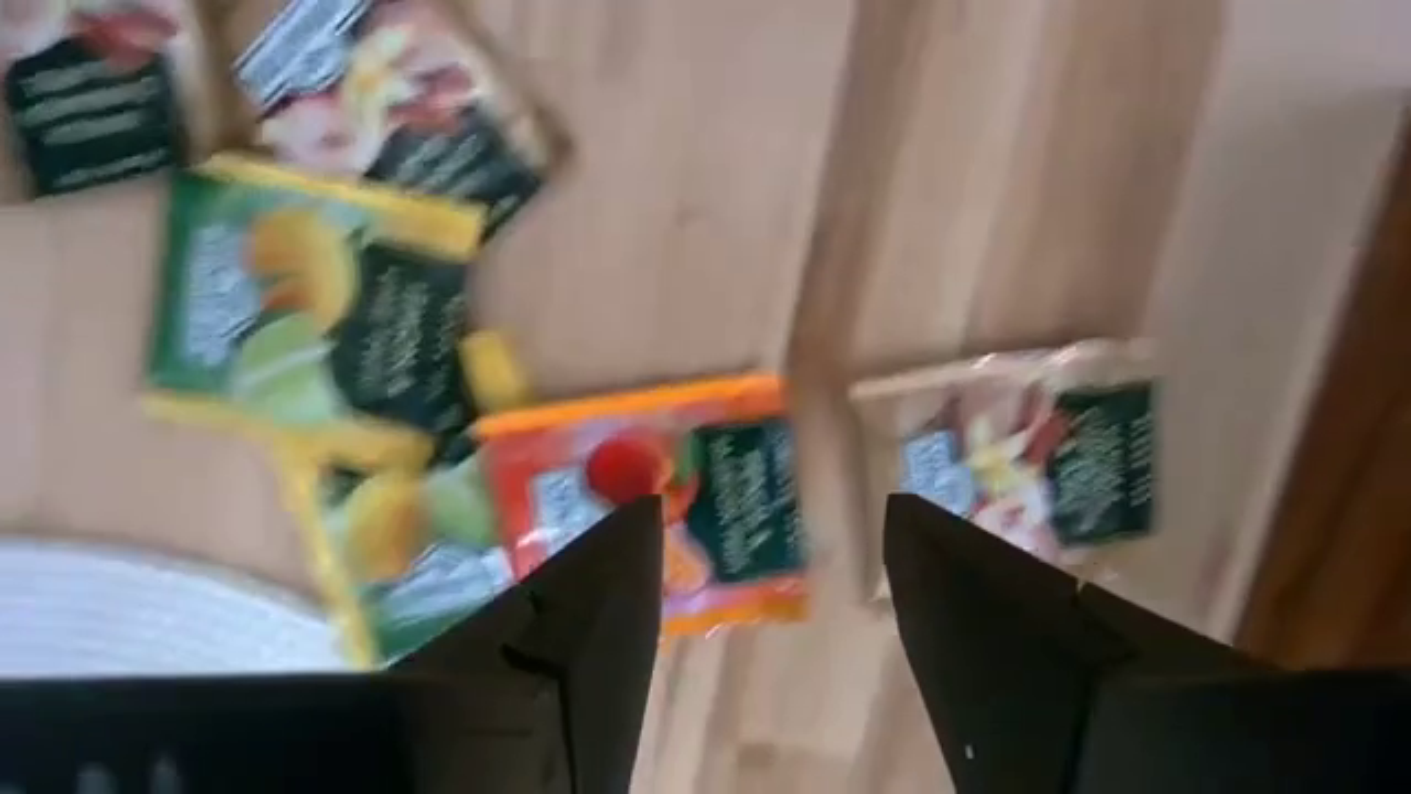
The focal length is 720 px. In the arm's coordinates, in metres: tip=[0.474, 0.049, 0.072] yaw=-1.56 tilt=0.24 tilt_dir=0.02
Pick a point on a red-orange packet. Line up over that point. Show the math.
Red-orange packet: at (688, 442)
Where the gripper would land: (763, 435)
Offset right in the picture ≈ -0.019 m
Offset up in the picture ≈ -0.002 m
Picture right, in the arm's axes = (cos(yaw), sin(yaw)) = (cos(-1.56), sin(-1.56)) = (0.011, -1.000)
Picture up, in the arm's axes = (-sin(yaw), cos(yaw)) = (1.000, 0.011)
Move = offset right · picture right + offset up · picture up = -0.019 · (0.011, -1.000) + (-0.002) · (1.000, 0.011) = (-0.002, 0.019) m
Goal = tip + move = (0.474, 0.049) + (-0.002, 0.019) = (0.472, 0.068) m
Distance to move = √((-0.002)² + 0.019²) = 0.019 m
Already lined up (within 0.02 m)? 0.019 < 0.02, so yes
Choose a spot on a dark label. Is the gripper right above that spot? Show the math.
Dark label: at (741, 519)
Where the gripper would land: (763, 435)
Offset right in the picture ≈ -0.005 m
Offset up in the picture ≈ -0.022 m
Picture right, in the arm's axes = (cos(yaw), sin(yaw)) = (cos(-1.56), sin(-1.56)) = (0.011, -1.000)
Picture up, in the arm's axes = (-sin(yaw), cos(yaw)) = (1.000, 0.011)
Move = offset right · picture right + offset up · picture up = -0.005 · (0.011, -1.000) + (-0.022) · (1.000, 0.011) = (-0.022, 0.005) m
Goal = tip + move = (0.474, 0.049) + (-0.022, 0.005) = (0.452, 0.054) m
Distance to move = √((-0.022)² + 0.005²) = 0.023 m
Lined up (within 0.02 m)? 0.023 ≥ 0.02, so no
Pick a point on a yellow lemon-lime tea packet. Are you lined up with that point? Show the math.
Yellow lemon-lime tea packet: at (311, 290)
Where the gripper would land: (763, 435)
Offset right in the picture ≈ -0.106 m
Offset up in the picture ≈ 0.035 m
Picture right, in the arm's axes = (cos(yaw), sin(yaw)) = (cos(-1.56), sin(-1.56)) = (0.011, -1.000)
Picture up, in the arm's axes = (-sin(yaw), cos(yaw)) = (1.000, 0.011)
Move = offset right · picture right + offset up · picture up = -0.106 · (0.011, -1.000) + 0.035 · (1.000, 0.011) = (0.034, 0.106) m
Goal = tip + move = (0.474, 0.049) + (0.034, 0.106) = (0.508, 0.155) m
Distance to move = √(0.034² + 0.106²) = 0.111 m
Lined up (within 0.02 m)? 0.111 ≥ 0.02, so no
